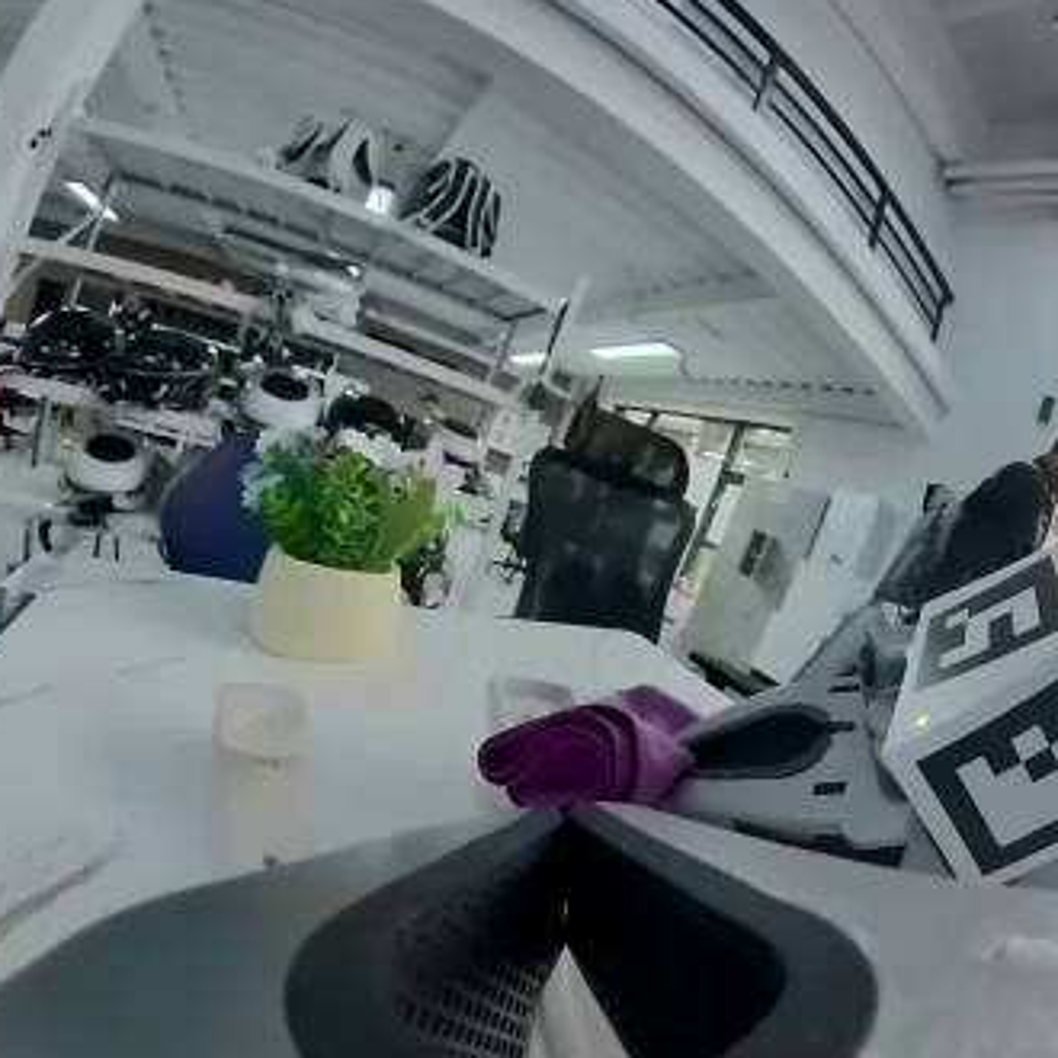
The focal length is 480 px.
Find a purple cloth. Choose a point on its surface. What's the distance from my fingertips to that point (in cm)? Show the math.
Where the fingertips would meet: pixel (596, 784), depth ≈ 11.0 cm
Purple cloth: pixel (604, 751), depth ≈ 18.5 cm
Forward = object depth - fingertip depth = 18.5 - 11.0 = 7.5 cm
Right of the fingertips ≈ 0.8 cm
Down from the fingertips ≈ 2.2 cm
Straight-line distance = √(forward² + right² + down²) = √(7.5² + 0.8² + 2.2²) = 7.9 cm
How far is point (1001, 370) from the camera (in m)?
2.807
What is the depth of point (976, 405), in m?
2.953
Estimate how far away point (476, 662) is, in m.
0.462
